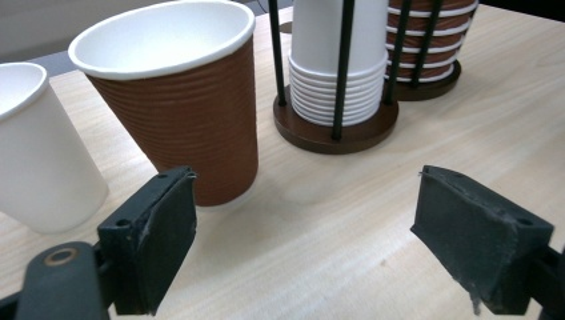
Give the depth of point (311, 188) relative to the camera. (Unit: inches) 7.8
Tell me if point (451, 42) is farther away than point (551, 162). Yes
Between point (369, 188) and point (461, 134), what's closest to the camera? point (369, 188)
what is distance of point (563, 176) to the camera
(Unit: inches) 7.5
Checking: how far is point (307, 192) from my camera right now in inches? 7.8
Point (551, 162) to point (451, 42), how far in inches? 4.6
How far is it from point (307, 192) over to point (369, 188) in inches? 1.7
